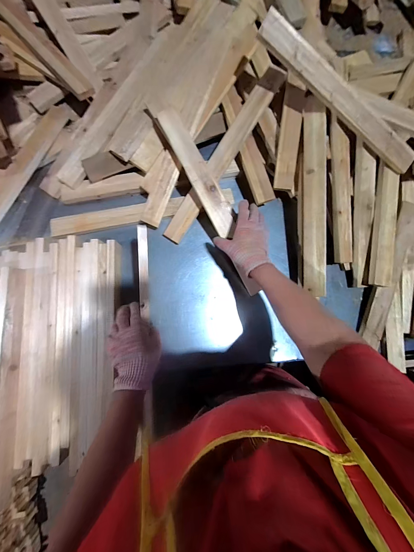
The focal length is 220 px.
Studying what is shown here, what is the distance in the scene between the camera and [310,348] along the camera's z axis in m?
0.355

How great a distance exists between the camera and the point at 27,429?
0.486m

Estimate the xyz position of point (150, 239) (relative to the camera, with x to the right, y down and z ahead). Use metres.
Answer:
(-0.155, -0.100, 0.604)

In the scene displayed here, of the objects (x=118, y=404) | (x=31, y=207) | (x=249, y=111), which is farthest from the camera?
(x=31, y=207)

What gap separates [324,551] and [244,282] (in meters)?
0.492

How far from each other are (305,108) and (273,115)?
0.280 feet

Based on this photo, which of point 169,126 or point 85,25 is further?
point 85,25

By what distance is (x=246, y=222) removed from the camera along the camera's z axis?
0.519m

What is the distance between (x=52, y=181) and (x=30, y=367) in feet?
1.580

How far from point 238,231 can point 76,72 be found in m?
0.598

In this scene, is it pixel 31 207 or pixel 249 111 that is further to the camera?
pixel 31 207

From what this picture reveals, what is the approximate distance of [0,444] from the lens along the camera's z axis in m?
0.451

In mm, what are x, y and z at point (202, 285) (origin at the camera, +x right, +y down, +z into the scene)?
(-12, 27, 605)

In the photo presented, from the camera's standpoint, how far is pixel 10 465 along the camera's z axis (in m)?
0.469

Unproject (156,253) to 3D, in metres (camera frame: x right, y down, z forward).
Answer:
(-0.140, -0.061, 0.602)

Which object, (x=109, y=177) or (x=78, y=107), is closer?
(x=109, y=177)

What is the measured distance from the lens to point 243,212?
530 mm

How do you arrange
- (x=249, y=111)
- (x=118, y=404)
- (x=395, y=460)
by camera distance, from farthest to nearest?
1. (x=249, y=111)
2. (x=118, y=404)
3. (x=395, y=460)

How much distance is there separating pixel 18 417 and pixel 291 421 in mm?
593

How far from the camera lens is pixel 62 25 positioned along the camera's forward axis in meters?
0.586

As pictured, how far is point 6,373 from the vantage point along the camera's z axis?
469mm

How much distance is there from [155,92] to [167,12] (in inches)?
13.19

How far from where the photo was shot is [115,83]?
600mm
